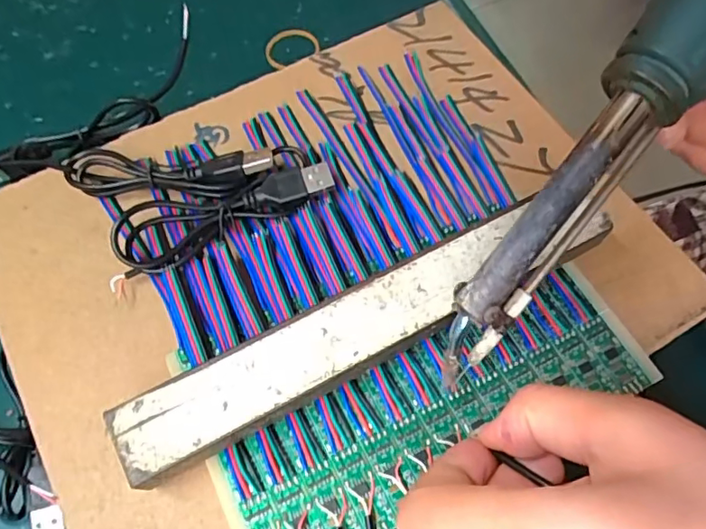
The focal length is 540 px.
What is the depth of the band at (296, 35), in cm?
32.7
